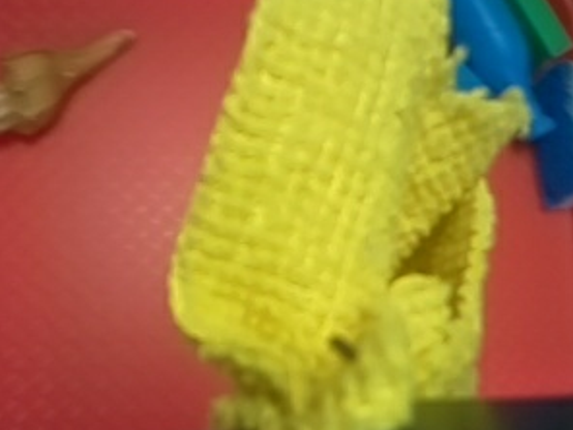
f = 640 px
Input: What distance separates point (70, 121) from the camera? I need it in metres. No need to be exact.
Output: about 0.30 metres
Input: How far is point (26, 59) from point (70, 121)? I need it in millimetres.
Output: about 35 millimetres
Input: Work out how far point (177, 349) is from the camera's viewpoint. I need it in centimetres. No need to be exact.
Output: about 29 centimetres
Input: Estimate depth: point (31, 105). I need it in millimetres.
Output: about 274 millimetres
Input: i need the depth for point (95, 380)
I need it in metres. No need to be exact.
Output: about 0.28 metres
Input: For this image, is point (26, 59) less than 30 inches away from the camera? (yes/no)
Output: yes
